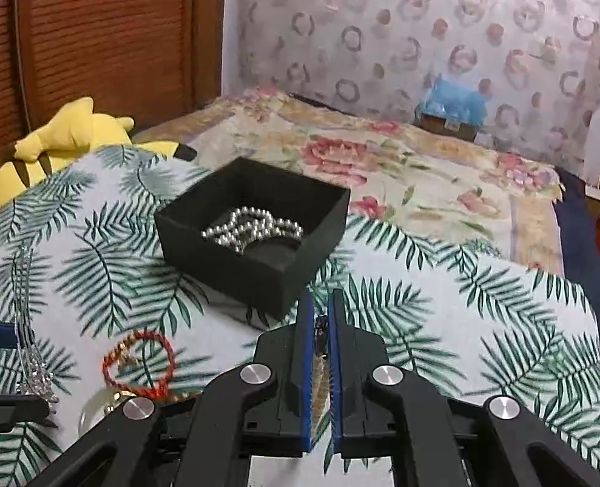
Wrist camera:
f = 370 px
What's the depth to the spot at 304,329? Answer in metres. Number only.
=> 0.10
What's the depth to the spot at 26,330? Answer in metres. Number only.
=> 0.18
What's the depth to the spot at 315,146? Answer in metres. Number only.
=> 1.23
